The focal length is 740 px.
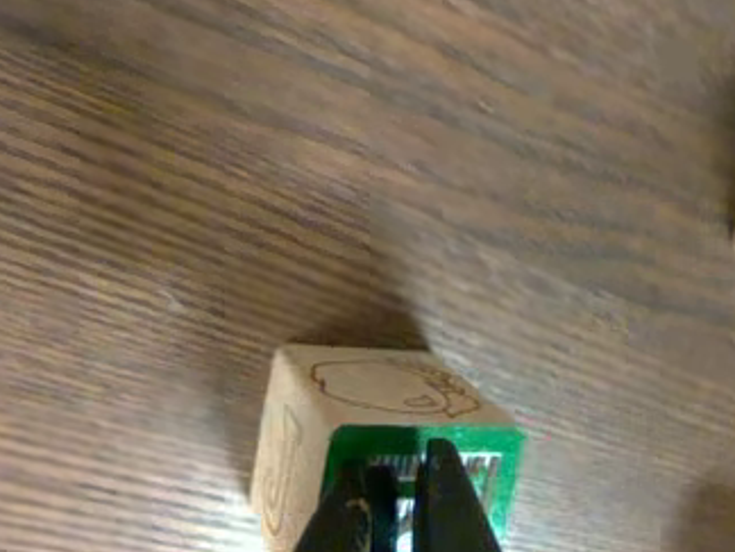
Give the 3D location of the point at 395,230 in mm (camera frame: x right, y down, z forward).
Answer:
(5, -8, 125)

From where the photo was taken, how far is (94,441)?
117 mm

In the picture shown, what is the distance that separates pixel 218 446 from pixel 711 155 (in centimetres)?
10.8

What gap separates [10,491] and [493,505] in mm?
73

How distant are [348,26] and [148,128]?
0.03m

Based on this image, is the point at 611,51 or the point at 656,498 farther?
the point at 656,498

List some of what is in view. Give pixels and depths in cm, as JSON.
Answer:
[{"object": "stray green cube", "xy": [334, 435], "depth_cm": 9.4}]

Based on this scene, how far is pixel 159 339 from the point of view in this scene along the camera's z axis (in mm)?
116

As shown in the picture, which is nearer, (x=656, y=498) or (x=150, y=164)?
(x=150, y=164)

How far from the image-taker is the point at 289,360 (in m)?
0.12

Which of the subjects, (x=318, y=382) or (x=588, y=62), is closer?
(x=318, y=382)

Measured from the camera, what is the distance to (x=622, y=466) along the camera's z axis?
0.517 feet

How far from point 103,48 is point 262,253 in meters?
0.04

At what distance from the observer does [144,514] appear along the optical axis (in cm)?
12.3

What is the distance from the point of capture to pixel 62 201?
0.10m

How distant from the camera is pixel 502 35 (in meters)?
0.12

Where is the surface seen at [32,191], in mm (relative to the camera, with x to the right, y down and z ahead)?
(-47, -12, 104)

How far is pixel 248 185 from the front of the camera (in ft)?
0.37
